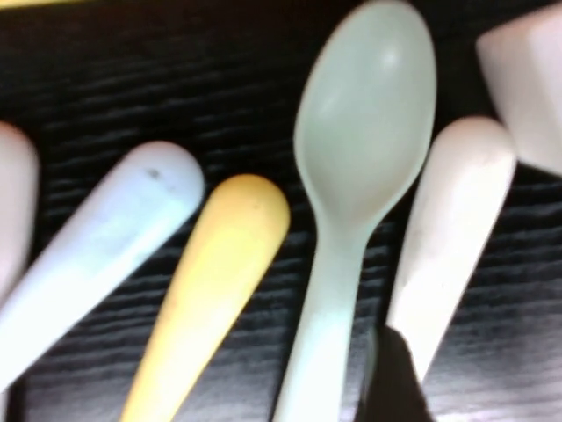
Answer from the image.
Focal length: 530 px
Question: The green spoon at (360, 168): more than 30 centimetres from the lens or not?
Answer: Nope

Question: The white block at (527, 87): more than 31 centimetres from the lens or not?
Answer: Nope

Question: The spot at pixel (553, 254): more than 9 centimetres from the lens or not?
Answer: Yep

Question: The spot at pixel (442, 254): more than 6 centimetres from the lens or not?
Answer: Yep

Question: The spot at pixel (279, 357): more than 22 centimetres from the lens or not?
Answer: Nope

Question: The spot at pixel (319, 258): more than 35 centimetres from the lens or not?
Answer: Nope

